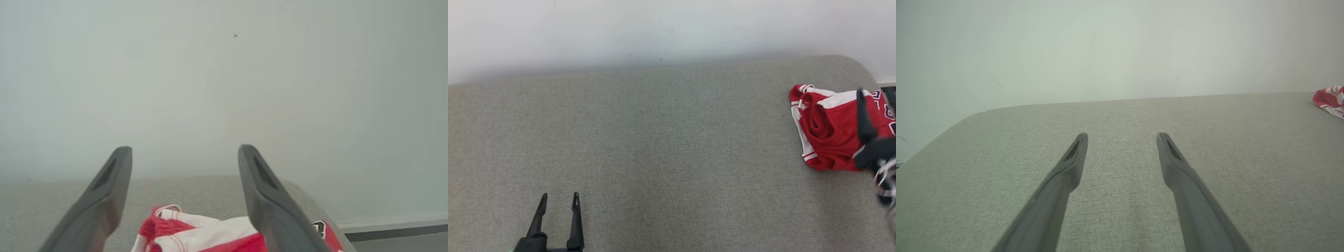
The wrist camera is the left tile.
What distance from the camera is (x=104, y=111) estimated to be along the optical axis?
0.482m

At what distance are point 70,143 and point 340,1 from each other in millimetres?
551

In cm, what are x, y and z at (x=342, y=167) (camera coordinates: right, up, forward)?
(26.5, -9.4, 62.5)

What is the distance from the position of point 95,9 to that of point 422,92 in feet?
2.116

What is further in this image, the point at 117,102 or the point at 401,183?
the point at 401,183

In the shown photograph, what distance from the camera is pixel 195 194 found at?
15.81 inches

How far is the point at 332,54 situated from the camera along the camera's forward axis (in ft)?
1.728

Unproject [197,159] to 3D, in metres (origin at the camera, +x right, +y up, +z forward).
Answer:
(-0.054, -0.069, 0.552)

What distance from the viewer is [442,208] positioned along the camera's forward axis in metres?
0.734

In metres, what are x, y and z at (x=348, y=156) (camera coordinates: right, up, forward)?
(0.274, -0.069, 0.618)

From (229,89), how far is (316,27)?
0.603 feet

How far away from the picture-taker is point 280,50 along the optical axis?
1.661 feet

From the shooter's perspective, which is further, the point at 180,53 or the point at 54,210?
the point at 180,53

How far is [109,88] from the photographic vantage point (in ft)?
1.538

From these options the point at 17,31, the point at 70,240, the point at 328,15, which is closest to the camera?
the point at 70,240

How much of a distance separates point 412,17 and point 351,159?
0.963 feet

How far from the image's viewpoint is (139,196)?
376 mm

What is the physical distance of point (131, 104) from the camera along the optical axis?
487 millimetres

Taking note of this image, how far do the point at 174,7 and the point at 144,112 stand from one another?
0.618 feet

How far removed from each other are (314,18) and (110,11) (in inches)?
13.61

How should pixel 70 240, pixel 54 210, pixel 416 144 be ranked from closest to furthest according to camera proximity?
pixel 70 240 < pixel 54 210 < pixel 416 144

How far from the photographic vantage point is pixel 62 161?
19.64 inches

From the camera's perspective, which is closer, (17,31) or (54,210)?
(54,210)
